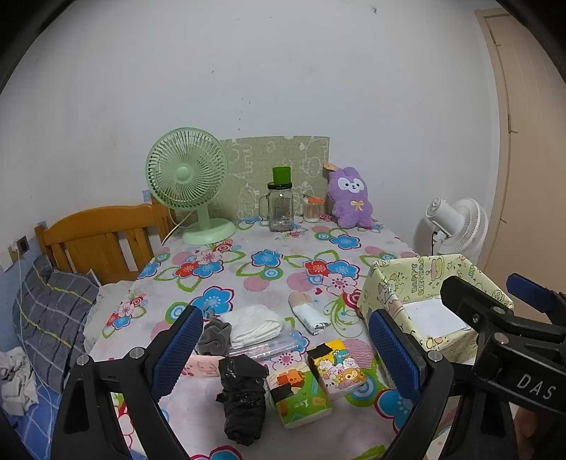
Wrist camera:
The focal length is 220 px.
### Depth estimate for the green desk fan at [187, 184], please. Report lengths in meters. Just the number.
0.471

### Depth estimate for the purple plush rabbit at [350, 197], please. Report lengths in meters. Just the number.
0.645

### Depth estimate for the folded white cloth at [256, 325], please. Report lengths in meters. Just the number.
0.270

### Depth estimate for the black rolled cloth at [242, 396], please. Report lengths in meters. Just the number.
0.190

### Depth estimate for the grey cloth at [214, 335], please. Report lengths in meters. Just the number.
0.240

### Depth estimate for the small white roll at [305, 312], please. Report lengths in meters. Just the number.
0.319

